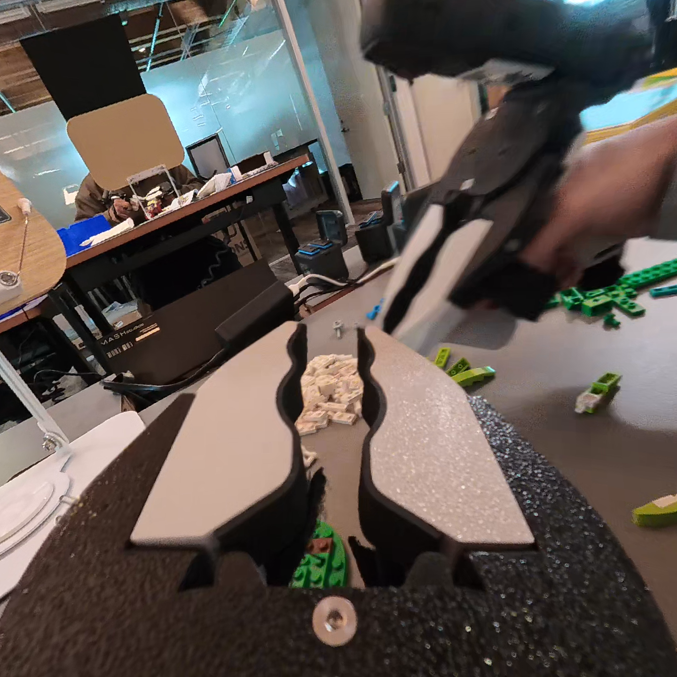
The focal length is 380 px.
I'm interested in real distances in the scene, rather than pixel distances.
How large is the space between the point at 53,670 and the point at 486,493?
0.069 meters

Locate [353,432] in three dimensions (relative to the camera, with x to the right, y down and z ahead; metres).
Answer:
(0.010, 0.065, 0.258)

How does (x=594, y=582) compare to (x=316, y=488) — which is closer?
(x=594, y=582)

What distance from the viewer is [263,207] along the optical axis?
1.690 m

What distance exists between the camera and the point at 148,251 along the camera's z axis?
1.489 metres

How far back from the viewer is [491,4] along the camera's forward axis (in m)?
0.154

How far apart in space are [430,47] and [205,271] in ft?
5.631

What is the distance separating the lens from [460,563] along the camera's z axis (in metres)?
0.061

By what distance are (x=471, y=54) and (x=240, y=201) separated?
164.3 cm

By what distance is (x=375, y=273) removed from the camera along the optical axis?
0.505 meters

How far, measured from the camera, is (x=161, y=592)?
0.173 feet

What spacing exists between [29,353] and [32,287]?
5.324ft

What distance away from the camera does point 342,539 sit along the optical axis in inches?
7.45

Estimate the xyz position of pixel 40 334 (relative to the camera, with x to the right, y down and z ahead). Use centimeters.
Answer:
(-126.8, -1.7, 157.9)

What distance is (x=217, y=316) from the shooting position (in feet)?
1.722

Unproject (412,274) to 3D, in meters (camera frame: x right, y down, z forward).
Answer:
(0.044, -0.039, 0.234)

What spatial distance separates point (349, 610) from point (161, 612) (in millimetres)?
25

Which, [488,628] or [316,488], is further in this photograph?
[316,488]

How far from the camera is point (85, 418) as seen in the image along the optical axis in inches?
17.12

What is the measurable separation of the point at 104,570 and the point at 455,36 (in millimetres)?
200
